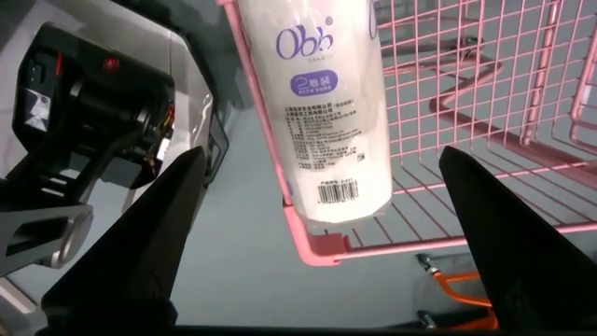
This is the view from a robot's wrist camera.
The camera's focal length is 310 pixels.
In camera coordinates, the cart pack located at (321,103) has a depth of 0.6 feet.
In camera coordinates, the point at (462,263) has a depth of 4.9 feet.
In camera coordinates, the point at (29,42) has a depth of 2.1 feet.
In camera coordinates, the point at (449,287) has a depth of 4.7 feet.
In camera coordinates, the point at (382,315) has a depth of 5.2 feet.
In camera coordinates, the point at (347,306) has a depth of 5.0 feet.
